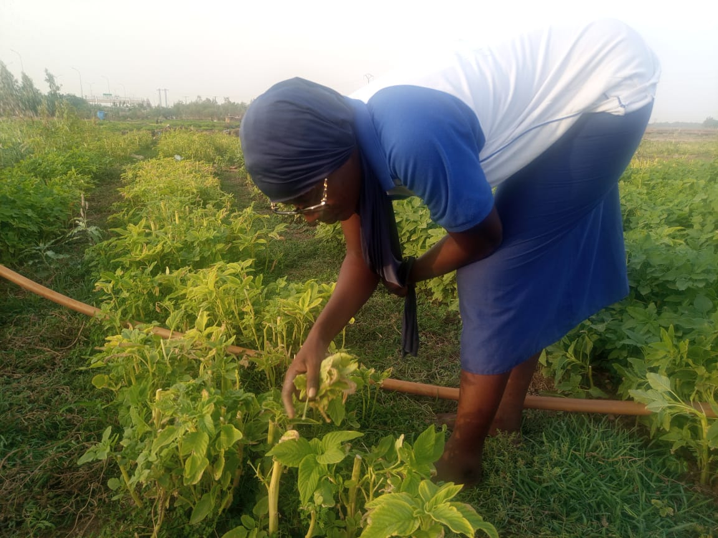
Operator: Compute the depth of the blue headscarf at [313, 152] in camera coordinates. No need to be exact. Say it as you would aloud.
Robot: ninety-seven centimetres
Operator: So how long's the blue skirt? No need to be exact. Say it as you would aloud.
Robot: sixty-nine centimetres
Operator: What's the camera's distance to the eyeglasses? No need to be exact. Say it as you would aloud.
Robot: one hundred eight centimetres
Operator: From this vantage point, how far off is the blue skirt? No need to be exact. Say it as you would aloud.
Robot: one hundred twenty-three centimetres
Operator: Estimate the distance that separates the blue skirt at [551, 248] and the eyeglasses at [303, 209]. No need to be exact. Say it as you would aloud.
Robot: fifty-five centimetres
